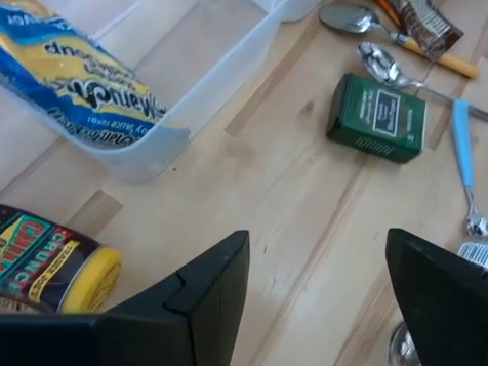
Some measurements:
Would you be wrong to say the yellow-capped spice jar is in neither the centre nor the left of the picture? Yes.
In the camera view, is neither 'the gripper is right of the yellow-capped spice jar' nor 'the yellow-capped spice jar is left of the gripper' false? Yes.
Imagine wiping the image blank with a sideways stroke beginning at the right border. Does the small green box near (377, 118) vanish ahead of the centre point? Yes.
